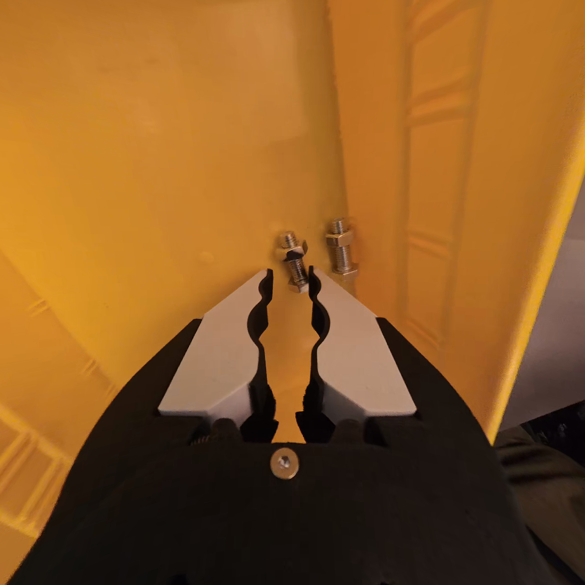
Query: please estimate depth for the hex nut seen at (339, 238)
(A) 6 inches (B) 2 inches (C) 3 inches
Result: A
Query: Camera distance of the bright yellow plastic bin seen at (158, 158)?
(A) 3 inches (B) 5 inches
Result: B
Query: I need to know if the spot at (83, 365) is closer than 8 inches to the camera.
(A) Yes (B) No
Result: A
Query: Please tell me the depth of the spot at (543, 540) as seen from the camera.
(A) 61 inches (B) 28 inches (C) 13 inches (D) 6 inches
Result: C
